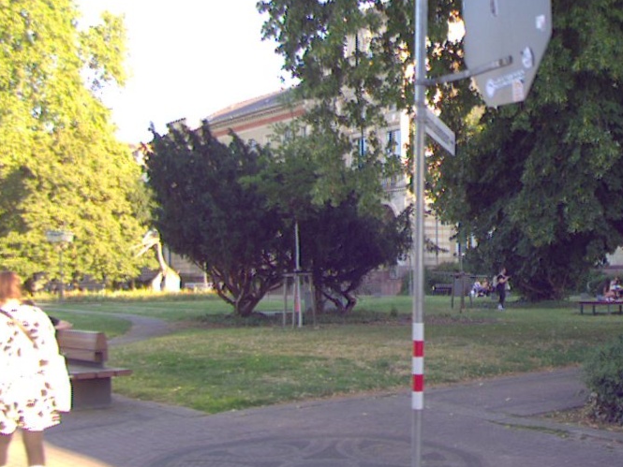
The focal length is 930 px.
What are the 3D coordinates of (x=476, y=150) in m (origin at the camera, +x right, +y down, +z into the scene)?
(3.26, -1.58, 18.11)

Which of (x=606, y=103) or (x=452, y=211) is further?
(x=452, y=211)

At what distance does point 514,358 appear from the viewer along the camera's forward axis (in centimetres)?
1379

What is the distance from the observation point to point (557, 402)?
10306 millimetres

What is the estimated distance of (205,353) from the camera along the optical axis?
601 inches

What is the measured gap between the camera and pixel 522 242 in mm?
14950

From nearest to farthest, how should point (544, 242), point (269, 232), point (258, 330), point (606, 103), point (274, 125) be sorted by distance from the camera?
point (606, 103)
point (544, 242)
point (258, 330)
point (274, 125)
point (269, 232)

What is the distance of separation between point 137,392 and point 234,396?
1.72 meters

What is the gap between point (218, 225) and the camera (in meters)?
22.7

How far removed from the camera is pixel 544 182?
15187 millimetres

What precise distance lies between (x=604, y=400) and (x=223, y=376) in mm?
5494

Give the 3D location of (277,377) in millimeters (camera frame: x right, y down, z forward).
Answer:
(-421, 1837, 12320)

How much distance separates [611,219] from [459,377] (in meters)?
6.54

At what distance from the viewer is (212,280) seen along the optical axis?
27.0 meters

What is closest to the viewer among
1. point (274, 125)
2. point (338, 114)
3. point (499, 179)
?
point (338, 114)

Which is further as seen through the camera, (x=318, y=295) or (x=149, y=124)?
(x=318, y=295)

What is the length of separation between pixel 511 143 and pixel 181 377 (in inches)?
316

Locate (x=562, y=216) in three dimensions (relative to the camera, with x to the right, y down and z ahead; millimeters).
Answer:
(4017, -267, 14515)

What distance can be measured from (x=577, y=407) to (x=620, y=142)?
806 centimetres

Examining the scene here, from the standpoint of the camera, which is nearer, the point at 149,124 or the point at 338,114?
the point at 338,114

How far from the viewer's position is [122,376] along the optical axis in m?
13.4

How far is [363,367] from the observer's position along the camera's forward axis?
43.2ft

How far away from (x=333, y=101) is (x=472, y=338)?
4.74 m
